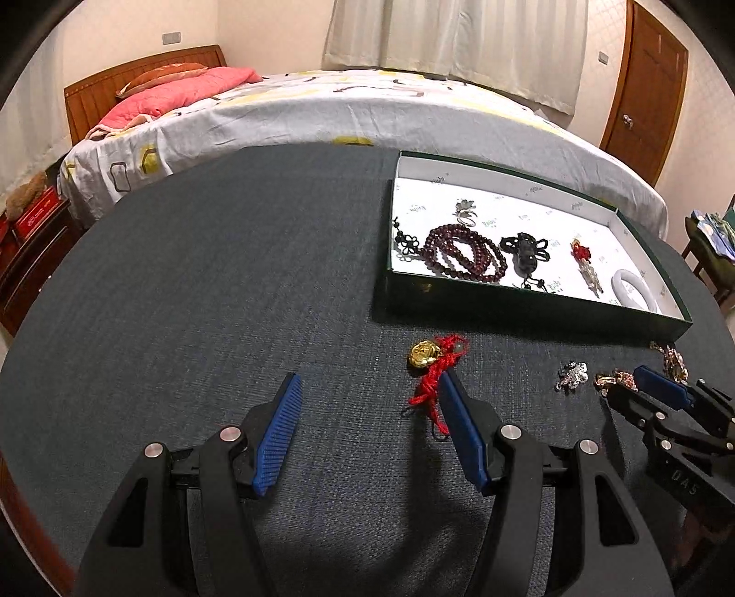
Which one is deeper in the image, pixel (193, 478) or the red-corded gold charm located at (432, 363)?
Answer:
red-corded gold charm located at (432, 363)
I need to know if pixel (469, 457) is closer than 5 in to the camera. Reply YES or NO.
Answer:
YES
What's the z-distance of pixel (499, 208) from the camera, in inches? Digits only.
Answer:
10.8
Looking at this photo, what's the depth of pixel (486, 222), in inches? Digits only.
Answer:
9.9
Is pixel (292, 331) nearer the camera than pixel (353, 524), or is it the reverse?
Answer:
pixel (353, 524)
